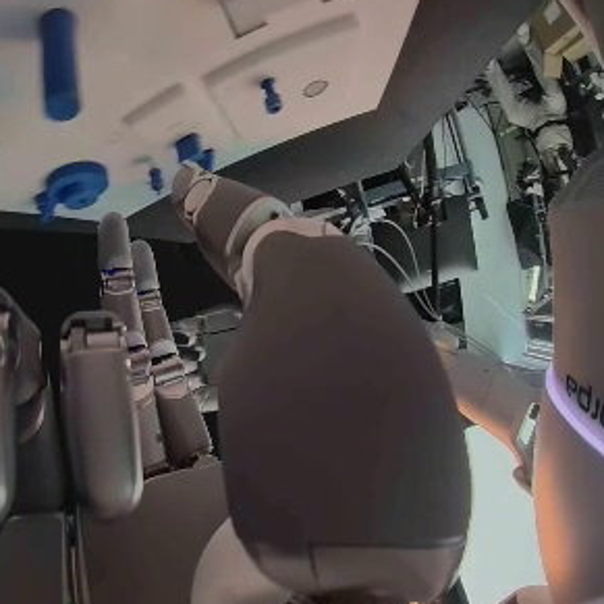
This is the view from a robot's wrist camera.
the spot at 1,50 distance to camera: 5.5 cm.
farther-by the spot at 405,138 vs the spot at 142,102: 31.8 cm.
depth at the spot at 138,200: 30.6 cm.
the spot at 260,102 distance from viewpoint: 21.0 cm.
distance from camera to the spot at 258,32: 14.3 cm.
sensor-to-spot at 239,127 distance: 24.0 cm.
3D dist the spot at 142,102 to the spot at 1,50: 10.2 cm.
